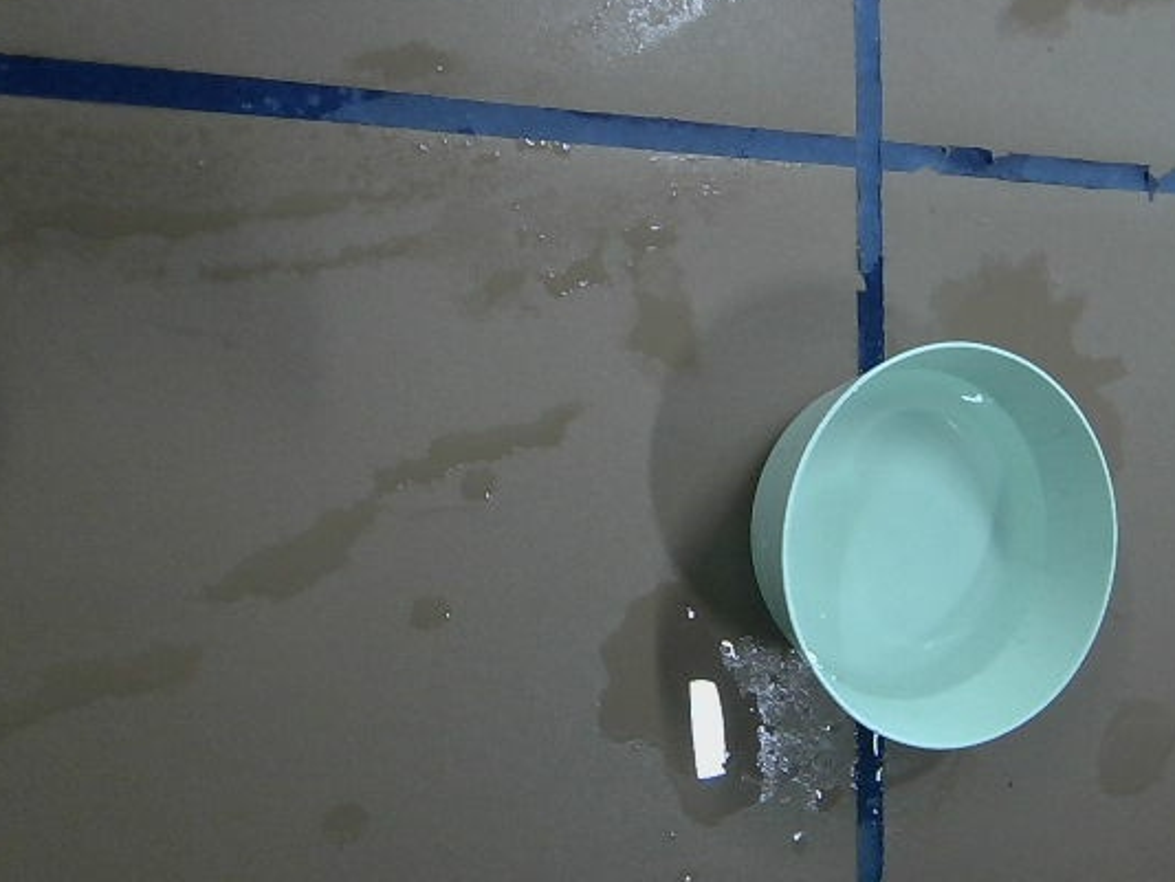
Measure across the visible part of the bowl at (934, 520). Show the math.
Actual span ≈ 11.7 cm
Edge pixels: (854, 381), (1038, 711)
Span in pixels = sqrt((1038 - 854)^2 + (711 - 381)^2) = 378 px
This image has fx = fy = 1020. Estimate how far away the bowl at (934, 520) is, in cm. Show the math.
Distance = focal length * actual span / span in pixels = 1020 * 11.7 / 378 = 31.6 cm
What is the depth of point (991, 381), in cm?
32.4
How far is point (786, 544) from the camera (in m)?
0.282
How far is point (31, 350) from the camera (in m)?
0.253
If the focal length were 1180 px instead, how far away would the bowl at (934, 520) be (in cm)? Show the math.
Distance = focal length * actual span / span in pixels = 1180 * 11.7 / 378 = 36.5 cm
